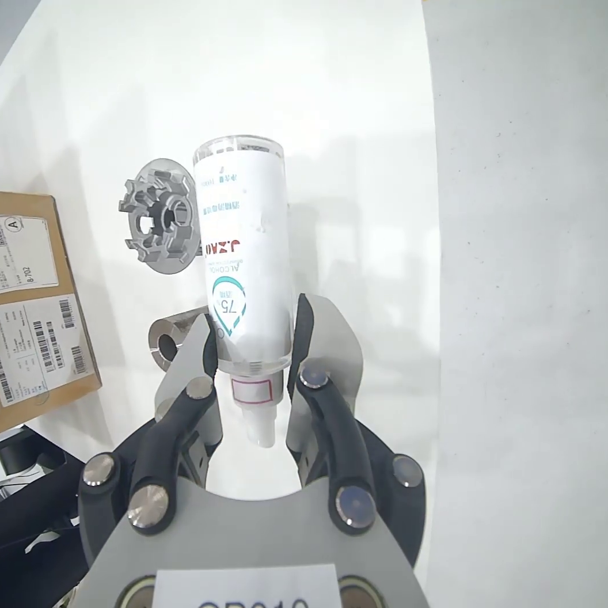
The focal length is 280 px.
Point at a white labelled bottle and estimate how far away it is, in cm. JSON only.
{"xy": [239, 171], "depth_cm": 8.9}
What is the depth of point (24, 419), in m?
0.268
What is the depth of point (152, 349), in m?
0.180
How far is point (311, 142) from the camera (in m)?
0.147
